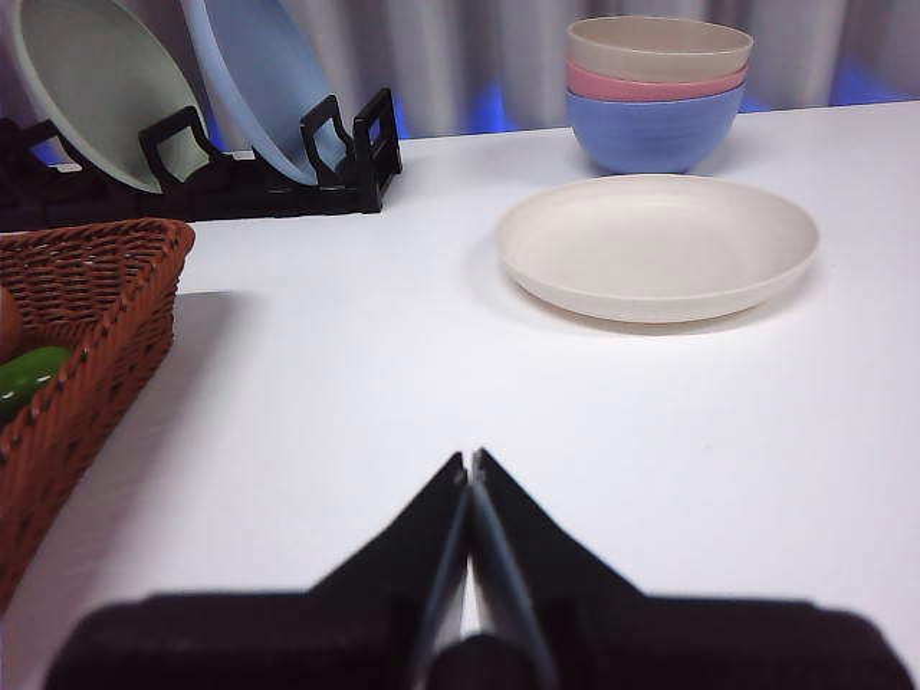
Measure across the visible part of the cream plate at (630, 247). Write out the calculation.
Physical size ~ 18.7 cm
Opposite edges: (499, 249), (815, 249)
Apparent size = 815 - 499 = 316 px
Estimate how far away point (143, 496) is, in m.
0.287
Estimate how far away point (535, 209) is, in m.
0.472
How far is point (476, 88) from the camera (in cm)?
72.5
